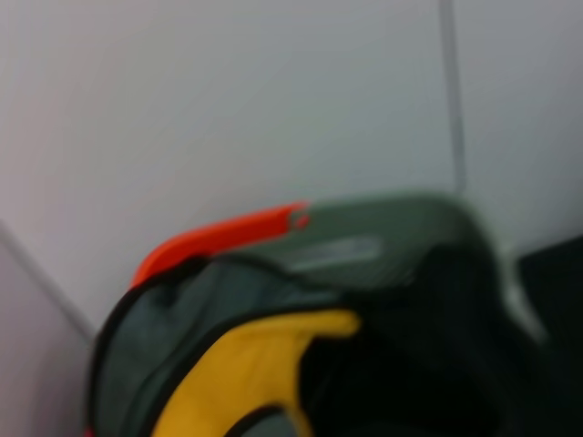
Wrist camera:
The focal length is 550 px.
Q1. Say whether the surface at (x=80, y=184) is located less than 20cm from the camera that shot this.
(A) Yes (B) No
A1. (B) No

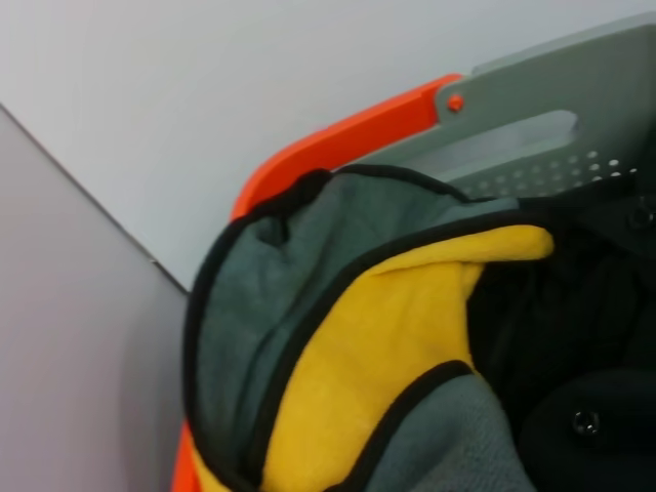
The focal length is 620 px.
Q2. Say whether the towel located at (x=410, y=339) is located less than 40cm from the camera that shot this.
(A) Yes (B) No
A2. (A) Yes

